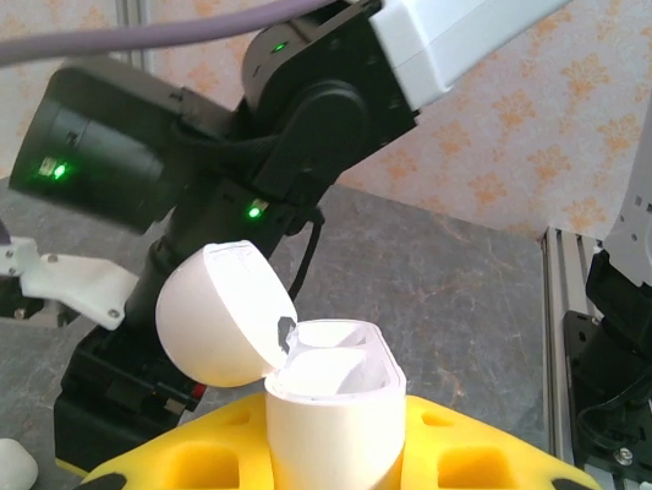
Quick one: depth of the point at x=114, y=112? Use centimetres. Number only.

20

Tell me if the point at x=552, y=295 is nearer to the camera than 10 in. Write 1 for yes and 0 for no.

0

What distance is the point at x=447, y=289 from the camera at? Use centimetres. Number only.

56

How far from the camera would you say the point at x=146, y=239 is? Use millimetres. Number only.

564

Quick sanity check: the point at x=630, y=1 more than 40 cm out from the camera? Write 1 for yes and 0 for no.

1

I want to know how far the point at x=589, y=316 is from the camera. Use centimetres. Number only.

53

